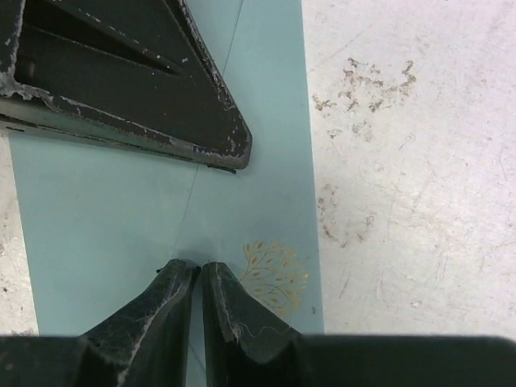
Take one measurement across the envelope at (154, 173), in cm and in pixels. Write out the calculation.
True span ≈ 11.0 cm
Edges: (16, 184), (311, 161)
Apparent span = √((311 - 16)² + (184 - 161)²) = 296 px
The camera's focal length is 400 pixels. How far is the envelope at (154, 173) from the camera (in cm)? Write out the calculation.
Depth = focal length · true span / apparent span = 400 · 11.0 / 296 = 14.9 cm
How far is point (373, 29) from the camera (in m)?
0.143
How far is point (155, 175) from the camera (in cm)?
15.0
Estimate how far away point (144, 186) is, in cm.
15.0
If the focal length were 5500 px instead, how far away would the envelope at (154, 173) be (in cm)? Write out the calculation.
Depth = focal length · true span / apparent span = 5500 · 11.0 / 296 = 204.4 cm
